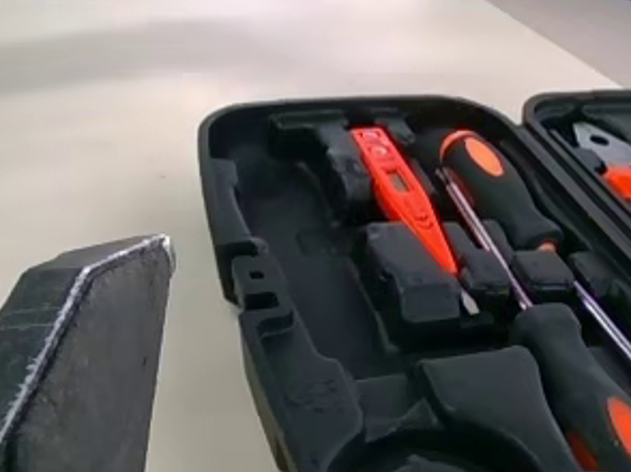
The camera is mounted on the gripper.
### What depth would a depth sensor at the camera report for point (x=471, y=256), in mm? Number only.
295

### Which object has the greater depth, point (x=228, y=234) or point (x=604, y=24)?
point (x=604, y=24)

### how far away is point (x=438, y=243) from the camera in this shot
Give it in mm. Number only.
302

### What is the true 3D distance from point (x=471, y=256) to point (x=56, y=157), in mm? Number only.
193

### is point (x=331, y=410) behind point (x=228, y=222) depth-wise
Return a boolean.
False

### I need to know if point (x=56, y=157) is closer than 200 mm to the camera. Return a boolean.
False

